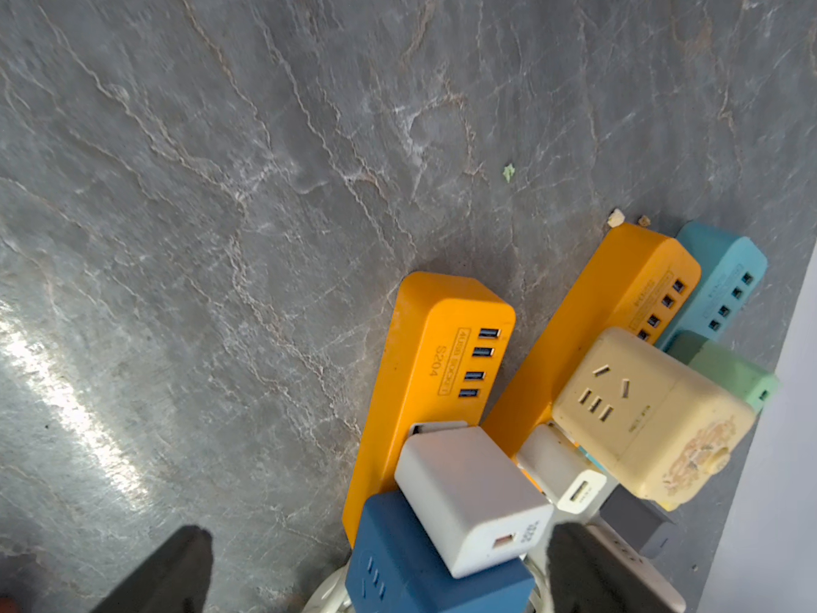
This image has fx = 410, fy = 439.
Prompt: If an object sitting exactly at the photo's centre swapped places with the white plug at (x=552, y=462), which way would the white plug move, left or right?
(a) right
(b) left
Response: (b)

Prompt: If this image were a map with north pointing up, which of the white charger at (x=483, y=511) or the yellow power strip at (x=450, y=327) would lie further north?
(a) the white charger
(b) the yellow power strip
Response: (b)

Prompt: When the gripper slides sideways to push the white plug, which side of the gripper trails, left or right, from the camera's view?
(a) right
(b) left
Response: (b)

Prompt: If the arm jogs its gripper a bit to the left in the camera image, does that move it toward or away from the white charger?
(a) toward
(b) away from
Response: (b)

